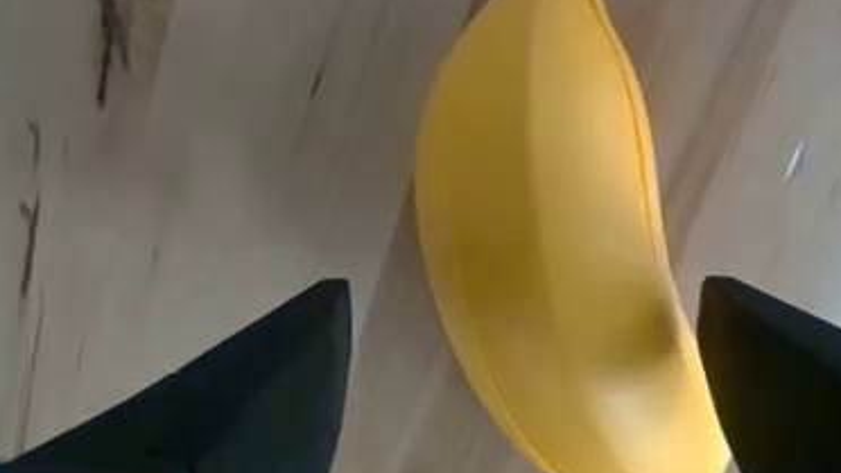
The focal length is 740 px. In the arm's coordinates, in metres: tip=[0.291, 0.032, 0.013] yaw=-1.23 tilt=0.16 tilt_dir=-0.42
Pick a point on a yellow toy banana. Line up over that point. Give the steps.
Yellow toy banana: at (555, 227)
Going straight down, the gripper lands at: (531, 309)
Error right in the picture ≈ 0.002 m
Error up in the picture ≈ 0.014 m
Picture right, in the arm's axes = (cos(yaw), sin(yaw)) = (cos(-1.23), sin(-1.23)) = (0.334, -0.942)
Picture up, in the arm's axes = (-sin(yaw), cos(yaw)) = (0.942, 0.334)
Move = error right × picture right + error up × picture up = 0.002 × (0.334, -0.942) + 0.014 × (0.942, 0.334) = (0.014, 0.003) m
Goal = tip + move = (0.291, 0.032) + (0.014, 0.003) = (0.305, 0.035) m
Length of the move = √(0.014² + 0.003²) = 0.014 m
Lined up already (within 0.02 m)? 0.014 < 0.02, so yes
